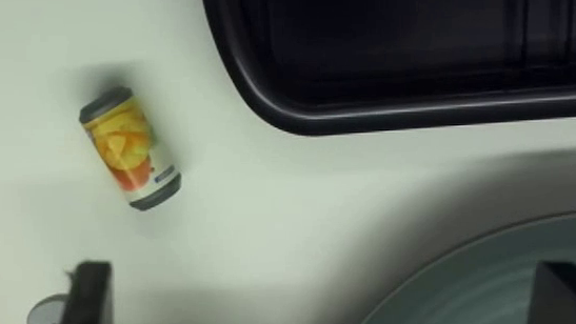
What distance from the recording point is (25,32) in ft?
1.138

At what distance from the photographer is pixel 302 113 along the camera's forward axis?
0.330m

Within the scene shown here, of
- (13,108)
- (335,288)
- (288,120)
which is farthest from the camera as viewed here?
(335,288)

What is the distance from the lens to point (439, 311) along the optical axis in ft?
1.225

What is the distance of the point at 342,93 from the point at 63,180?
0.458ft

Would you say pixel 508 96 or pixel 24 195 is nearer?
pixel 508 96

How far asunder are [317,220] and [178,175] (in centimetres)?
7.0

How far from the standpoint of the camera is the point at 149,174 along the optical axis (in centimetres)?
33.8

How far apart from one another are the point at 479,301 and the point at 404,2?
0.142 metres

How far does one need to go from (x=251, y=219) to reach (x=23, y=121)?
0.119 metres

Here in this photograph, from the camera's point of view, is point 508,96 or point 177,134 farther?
point 177,134

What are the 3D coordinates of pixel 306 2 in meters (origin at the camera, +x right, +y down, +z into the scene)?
(0.007, -0.069, 0.342)

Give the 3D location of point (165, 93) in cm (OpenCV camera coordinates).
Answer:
(-5.7, -3.2, 35.5)

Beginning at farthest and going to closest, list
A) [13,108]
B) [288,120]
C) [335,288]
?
[335,288]
[13,108]
[288,120]

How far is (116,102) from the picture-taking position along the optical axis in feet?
1.093

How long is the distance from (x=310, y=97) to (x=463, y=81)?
0.213ft

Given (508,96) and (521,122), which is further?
(521,122)

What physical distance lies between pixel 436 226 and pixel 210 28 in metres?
0.141

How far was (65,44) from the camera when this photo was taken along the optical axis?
0.348m

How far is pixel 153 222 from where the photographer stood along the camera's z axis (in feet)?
1.221

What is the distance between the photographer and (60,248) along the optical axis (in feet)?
1.234

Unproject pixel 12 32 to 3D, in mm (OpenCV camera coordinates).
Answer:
(-128, -61, 347)

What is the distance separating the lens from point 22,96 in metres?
0.355
